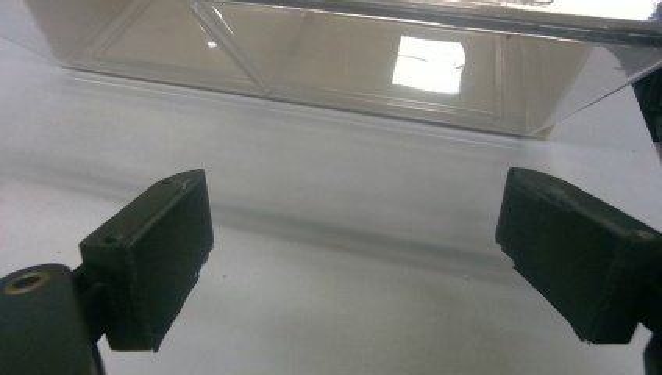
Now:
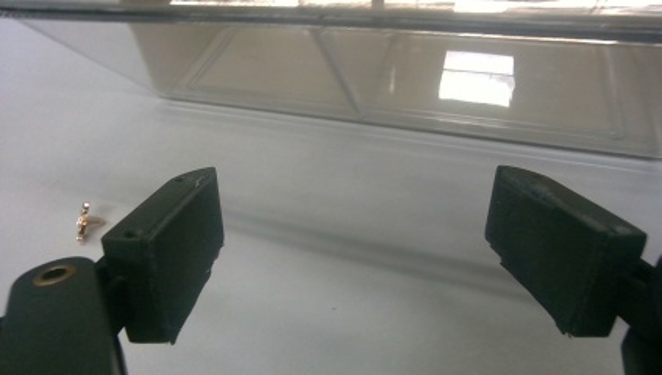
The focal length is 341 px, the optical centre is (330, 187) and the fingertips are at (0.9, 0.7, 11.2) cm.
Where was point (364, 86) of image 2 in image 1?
[273, 63]
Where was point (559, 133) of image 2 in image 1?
[449, 112]
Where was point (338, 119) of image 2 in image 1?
[244, 95]
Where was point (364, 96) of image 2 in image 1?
[272, 72]
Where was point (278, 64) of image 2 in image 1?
[188, 38]
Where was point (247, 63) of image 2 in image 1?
[157, 35]
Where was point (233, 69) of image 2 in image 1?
[142, 41]
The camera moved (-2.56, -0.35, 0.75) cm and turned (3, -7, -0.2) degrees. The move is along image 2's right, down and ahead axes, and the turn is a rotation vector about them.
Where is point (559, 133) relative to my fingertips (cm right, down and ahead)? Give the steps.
Same point in image 1: (449, 112)
Lens distortion: small
Without the rotation = (449, 112) rotated by (-3, 7, 0.2) degrees = (497, 128)
Disparity in x = 497 − 559 = -62 px
Pixels from centre = 497 − 330 = 167 px
Depth = (focal length × move right − pixels from centre × move ahead) / disparity = (341 × (-2.56) − 167 × 0.75) / (-62) = (-872.96 − 125.25) / (-62) = -998.21 / (-62) = 16.1 cm
Right of the camera ≈ 11.0 cm
Down from the camera ≈ -2.6 cm
From the fingertips = (right, down, depth) − fingertips = (11.0, -2.6, 16.1) − (0.9, 0.7, 11.2) = (10.1, -3.3, 4.9) cm
Would closing now pinch that exact spot? no
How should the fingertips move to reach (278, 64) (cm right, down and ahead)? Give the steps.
Same point in image 1: (188, 38)
Lens distortion: small
Without the rotation = (188, 38) rotated by (-3, 7, 0.2) degrees = (238, 64)
Disparity in x = 238 − 278 = -40 px
Pixels from centre = 238 − 330 = -92 px
Depth = (focal length × move right − pixels from centre × move ahead) / disparity = (341 × (-2.56) − (-92) × 0.75) / (-40) = (-872.96 − (-69)) / (-40) = -803.96 / (-40) = 20.1 cm
Right of the camera = (x − centre x) × depth / focal length = (278 − 330) × 20.1 / 341 = -3.1 cm
Down from the camera = (y − centre y) × depth / focal length = (64 − 187) × 20.1 / 341 = -7.3 cm
From the fingertips = (right, down, depth) − fingertips = (-3.1, -7.3, 20.1) − (0.9, 0.7, 11.2) = (-4.0, -8.0, 8.9) cm
Would closing now pinch that exact spot? no
